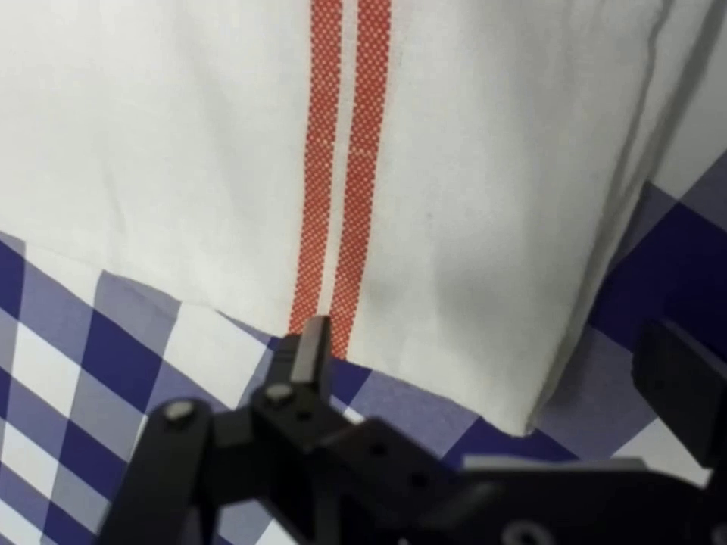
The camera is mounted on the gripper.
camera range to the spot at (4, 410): 0.331 metres.
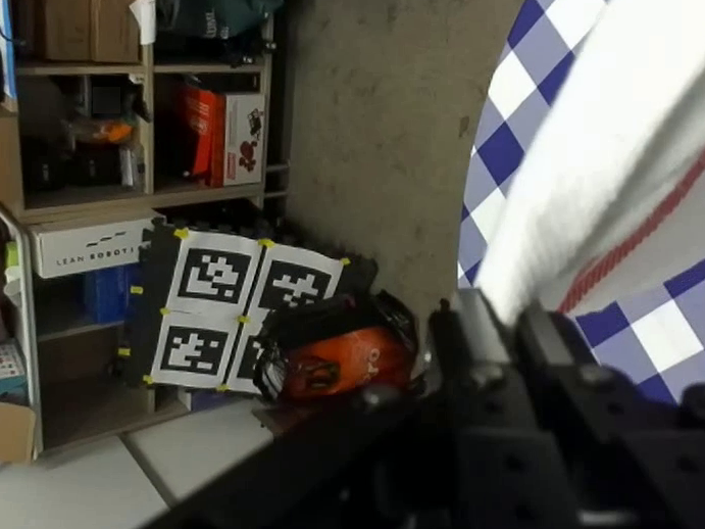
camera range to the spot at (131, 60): 1.965 metres.
